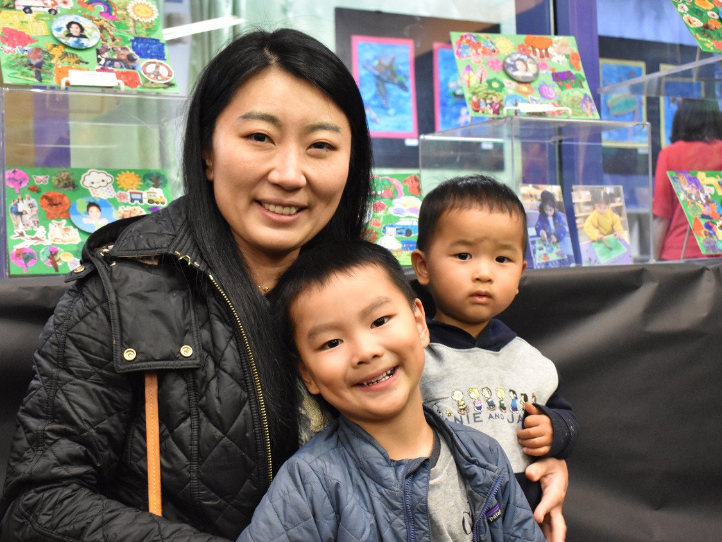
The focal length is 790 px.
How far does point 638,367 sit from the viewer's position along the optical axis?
7.91 feet

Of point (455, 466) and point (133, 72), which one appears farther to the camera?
point (133, 72)

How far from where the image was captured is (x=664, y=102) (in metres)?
3.83

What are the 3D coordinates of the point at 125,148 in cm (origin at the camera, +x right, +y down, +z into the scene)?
(-74, -39, 247)

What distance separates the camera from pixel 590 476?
91.9 inches

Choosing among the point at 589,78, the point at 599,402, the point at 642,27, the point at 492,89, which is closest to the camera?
the point at 599,402

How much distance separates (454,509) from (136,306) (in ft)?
2.23

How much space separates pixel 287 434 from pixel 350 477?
0.17 meters

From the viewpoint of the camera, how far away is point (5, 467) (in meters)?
1.81

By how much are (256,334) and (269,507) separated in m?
0.31

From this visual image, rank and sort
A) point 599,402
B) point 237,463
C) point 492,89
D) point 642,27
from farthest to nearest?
point 642,27, point 492,89, point 599,402, point 237,463

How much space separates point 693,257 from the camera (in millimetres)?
3098

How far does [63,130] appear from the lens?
2373 mm

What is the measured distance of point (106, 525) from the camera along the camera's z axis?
1.30m

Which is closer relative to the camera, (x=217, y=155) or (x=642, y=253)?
(x=217, y=155)

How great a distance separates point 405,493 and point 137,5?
186cm

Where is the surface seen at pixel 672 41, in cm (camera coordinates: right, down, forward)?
(197, -145, 506)

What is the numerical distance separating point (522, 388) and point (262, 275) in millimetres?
664

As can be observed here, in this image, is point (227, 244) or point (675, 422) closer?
point (227, 244)

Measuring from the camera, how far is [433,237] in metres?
1.93

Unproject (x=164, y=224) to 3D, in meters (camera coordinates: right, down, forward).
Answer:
(-0.38, -0.09, 1.52)

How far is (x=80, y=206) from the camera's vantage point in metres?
2.32

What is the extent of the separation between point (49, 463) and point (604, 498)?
1.65 metres
